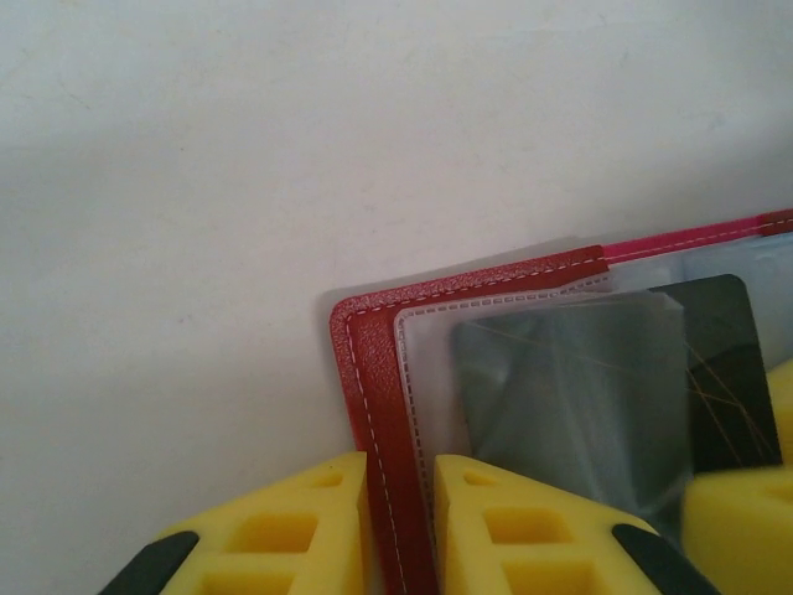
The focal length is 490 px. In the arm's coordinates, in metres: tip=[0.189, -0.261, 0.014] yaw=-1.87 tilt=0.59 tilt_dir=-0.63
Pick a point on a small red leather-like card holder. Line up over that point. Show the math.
Small red leather-like card holder: at (372, 360)
Going straight down, the gripper lands at: (405, 478)
Gap right in the picture ≈ -0.006 m
Gap up in the picture ≈ 0.023 m
Picture right, in the arm's axes = (cos(yaw), sin(yaw)) = (cos(-1.87), sin(-1.87)) = (-0.295, -0.956)
Picture up, in the arm's axes = (-sin(yaw), cos(yaw)) = (0.956, -0.295)
Move = gap right × picture right + gap up × picture up = -0.006 × (-0.295, -0.956) + 0.023 × (0.956, -0.295) = (0.024, -0.001) m
New position = tip + move = (0.189, -0.261) + (0.024, -0.001) = (0.213, -0.262) m
Length of the move = √(0.024² + (-0.001)²) = 0.024 m
Lined up before moving (within 0.02 m)? 0.024 ≥ 0.02, so no
